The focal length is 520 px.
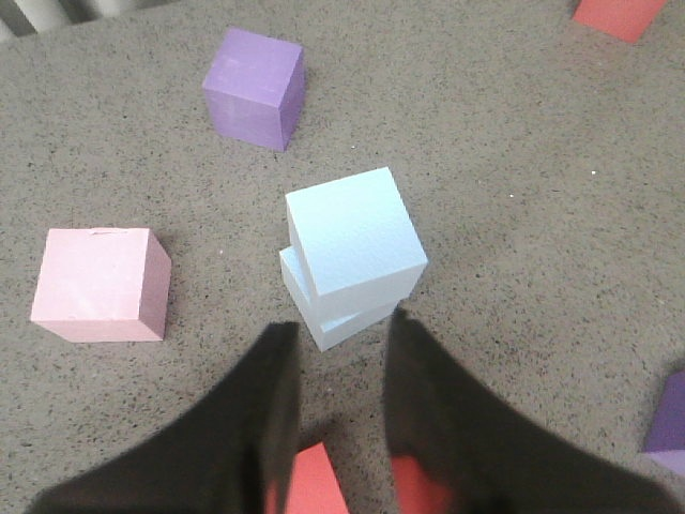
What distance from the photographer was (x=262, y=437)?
0.258 ft

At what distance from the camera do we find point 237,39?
40.1 centimetres

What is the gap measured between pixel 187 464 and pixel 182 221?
1.170 ft

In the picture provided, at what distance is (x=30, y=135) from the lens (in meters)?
0.43

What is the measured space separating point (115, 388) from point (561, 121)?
0.41 metres

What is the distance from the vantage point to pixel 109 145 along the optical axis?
16.84 inches

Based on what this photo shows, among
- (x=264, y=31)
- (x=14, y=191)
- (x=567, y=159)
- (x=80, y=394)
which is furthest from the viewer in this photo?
(x=264, y=31)

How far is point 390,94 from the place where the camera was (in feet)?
1.52

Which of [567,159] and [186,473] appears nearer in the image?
[186,473]

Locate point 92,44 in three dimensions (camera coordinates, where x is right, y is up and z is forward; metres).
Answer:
(-0.222, 0.167, 0.468)

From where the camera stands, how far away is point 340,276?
0.861ft

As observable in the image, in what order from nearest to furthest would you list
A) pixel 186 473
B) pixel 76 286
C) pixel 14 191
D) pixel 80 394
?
pixel 186 473 → pixel 76 286 → pixel 80 394 → pixel 14 191

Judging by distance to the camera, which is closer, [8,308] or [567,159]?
[8,308]

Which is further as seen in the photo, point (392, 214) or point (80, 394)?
point (80, 394)

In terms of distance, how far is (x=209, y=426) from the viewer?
2.94 inches

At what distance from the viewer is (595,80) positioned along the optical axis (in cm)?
48.0

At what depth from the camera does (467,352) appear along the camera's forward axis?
373 mm

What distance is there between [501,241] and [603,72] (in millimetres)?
205

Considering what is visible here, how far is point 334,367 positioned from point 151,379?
123 mm

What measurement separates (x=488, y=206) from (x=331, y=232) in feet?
0.64

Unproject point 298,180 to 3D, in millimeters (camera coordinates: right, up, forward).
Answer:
(-37, 43, 423)

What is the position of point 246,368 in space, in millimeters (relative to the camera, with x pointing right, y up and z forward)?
(-17, -24, 94)

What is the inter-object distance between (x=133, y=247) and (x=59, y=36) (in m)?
0.26
